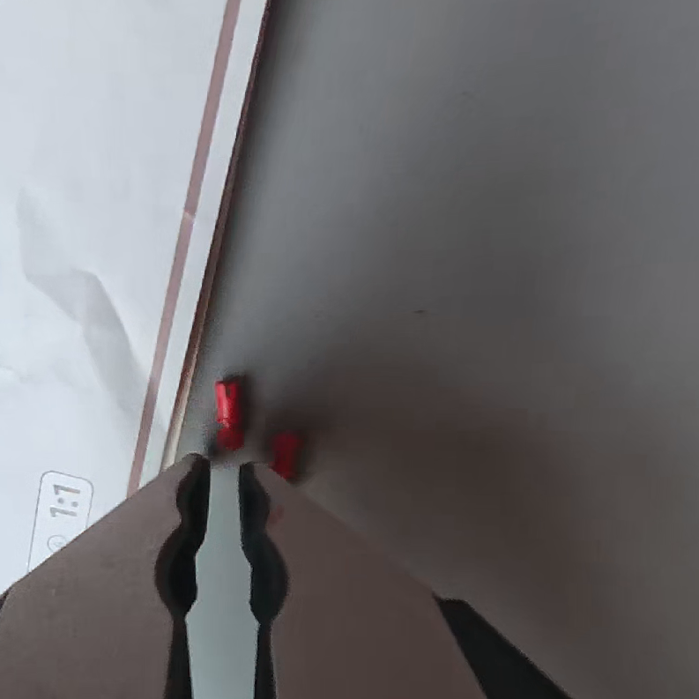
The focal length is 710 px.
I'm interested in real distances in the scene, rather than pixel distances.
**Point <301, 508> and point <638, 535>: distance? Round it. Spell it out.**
ten centimetres

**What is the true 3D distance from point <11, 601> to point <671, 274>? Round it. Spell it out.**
fourteen centimetres

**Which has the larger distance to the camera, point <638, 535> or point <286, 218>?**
point <638, 535>

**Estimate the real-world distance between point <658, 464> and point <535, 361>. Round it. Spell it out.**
four centimetres

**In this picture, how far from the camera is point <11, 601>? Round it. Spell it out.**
eight centimetres

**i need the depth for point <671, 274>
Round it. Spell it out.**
seventeen centimetres

